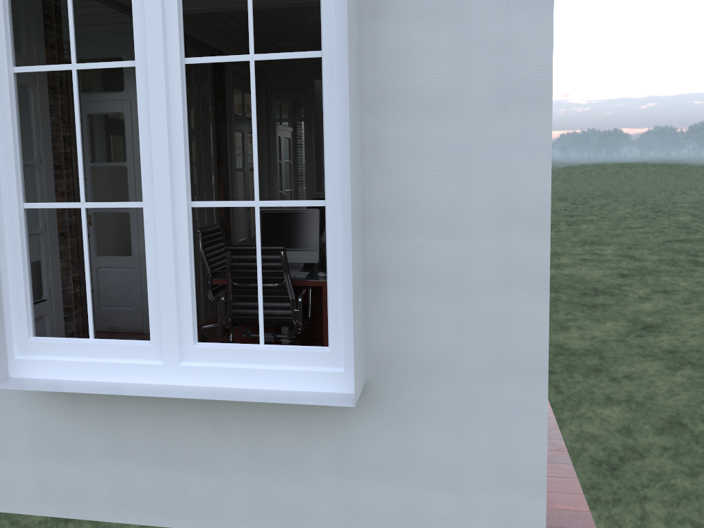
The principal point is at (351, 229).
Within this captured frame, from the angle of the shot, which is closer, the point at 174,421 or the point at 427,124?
the point at 427,124

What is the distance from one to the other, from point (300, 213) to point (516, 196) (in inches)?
105

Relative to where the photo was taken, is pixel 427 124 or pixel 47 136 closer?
pixel 427 124

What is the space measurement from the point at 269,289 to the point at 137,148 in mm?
2261

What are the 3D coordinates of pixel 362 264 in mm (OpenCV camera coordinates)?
(41, 133, 2351)

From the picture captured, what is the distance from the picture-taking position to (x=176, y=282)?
7.84 ft

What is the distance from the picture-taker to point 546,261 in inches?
89.0

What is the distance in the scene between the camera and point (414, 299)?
2363 millimetres

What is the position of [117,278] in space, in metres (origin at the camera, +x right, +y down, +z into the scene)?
(-2.22, 0.46, 5.77)

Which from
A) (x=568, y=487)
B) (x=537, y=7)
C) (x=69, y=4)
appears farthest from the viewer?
(x=568, y=487)

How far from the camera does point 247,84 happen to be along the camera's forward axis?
7374 mm

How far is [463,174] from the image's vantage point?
7.48 ft

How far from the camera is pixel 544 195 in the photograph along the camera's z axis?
2.24 m

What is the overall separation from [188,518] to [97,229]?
376 cm

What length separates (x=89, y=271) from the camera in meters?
2.49

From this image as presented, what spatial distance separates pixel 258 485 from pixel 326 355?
706 millimetres

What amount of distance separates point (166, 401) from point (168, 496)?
0.43 metres

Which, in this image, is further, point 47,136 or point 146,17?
point 47,136

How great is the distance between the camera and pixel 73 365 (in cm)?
250

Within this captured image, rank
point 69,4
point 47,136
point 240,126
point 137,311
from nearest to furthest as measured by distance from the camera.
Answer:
point 69,4
point 47,136
point 137,311
point 240,126

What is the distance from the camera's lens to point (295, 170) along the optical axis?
375 inches

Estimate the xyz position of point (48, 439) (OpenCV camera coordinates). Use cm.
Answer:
(-136, 94, 272)

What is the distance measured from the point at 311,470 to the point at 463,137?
1.48m
